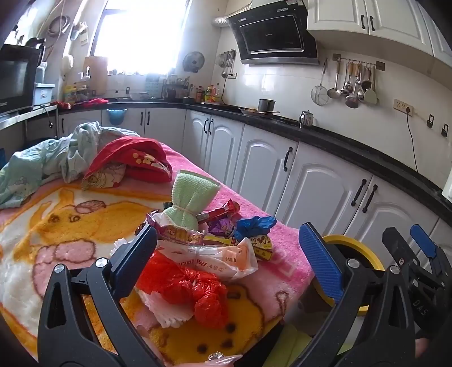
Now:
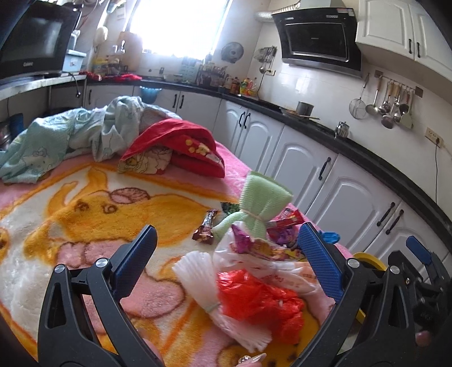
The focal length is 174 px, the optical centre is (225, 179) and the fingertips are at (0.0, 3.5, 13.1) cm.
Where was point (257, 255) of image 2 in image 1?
[173, 240]
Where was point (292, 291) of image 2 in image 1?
[212, 274]
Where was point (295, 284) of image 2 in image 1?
[218, 268]
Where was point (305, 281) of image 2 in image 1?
[227, 265]
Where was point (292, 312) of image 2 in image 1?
[204, 292]
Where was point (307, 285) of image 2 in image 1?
[229, 269]
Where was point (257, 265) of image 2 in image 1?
[175, 249]
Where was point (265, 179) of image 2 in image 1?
[192, 175]
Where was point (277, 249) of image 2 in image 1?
[195, 235]
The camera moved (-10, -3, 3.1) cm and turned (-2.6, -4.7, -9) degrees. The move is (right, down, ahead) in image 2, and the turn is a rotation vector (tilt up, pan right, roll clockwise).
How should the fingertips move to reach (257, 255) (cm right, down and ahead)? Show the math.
In image 1: (173, 240)
Lens distortion: too large to triangulate
Depth ≈ 19.2 cm
Right of the camera ≈ 3.8 cm
Down from the camera ≈ 9.0 cm
Offset = (right, down, depth) - fingertips = (3.8, 9.0, 19.2) - (0.0, 3.5, 13.1) = (3.8, 5.5, 6.1) cm
Between the fingers? no
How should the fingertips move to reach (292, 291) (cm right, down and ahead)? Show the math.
In image 1: (212, 274)
Lens distortion: too large to triangulate
Depth ≈ 16.6 cm
Right of the camera ≈ 7.9 cm
Down from the camera ≈ 13.4 cm
Offset = (right, down, depth) - fingertips = (7.9, 13.4, 16.6) - (0.0, 3.5, 13.1) = (7.9, 9.9, 3.5) cm
Between the fingers? no
